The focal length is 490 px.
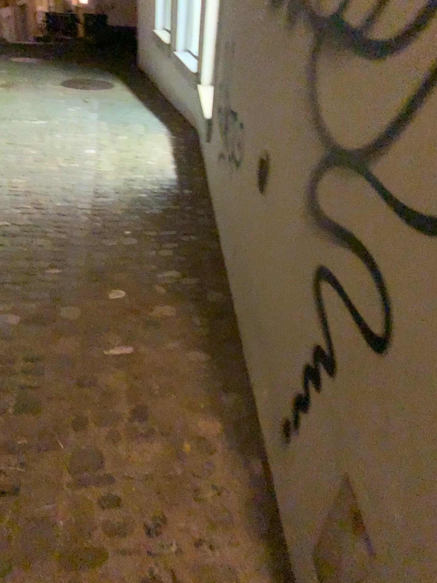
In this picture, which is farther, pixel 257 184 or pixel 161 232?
pixel 161 232

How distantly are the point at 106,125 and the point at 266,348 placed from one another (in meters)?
3.80

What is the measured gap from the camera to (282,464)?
134cm

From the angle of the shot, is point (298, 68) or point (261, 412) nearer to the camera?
point (298, 68)

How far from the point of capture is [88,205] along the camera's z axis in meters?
3.05

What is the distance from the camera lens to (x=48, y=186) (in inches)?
128

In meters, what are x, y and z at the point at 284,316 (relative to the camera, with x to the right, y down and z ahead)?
(0.19, 0.09, 1.39)

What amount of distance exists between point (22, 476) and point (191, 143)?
3518 mm

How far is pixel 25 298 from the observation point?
6.90 feet

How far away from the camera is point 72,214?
2.91 metres

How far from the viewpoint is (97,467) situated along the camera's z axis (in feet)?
4.54

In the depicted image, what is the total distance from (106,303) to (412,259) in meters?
1.62

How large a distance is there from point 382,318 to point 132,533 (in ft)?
2.93

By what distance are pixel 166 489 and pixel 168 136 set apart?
12.3 feet

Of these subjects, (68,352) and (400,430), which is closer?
(400,430)

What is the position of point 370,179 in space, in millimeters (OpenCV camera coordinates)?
(253, -174, 800)

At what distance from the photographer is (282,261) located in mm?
1431

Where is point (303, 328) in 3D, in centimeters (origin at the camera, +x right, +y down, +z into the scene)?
(20, 10, 116)

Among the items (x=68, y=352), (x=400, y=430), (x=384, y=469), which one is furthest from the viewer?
(x=68, y=352)

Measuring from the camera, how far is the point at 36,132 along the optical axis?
4.35 m

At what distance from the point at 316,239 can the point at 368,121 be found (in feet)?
0.99

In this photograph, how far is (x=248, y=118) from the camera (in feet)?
6.98

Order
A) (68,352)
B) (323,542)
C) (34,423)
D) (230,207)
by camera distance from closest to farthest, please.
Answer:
1. (323,542)
2. (34,423)
3. (68,352)
4. (230,207)
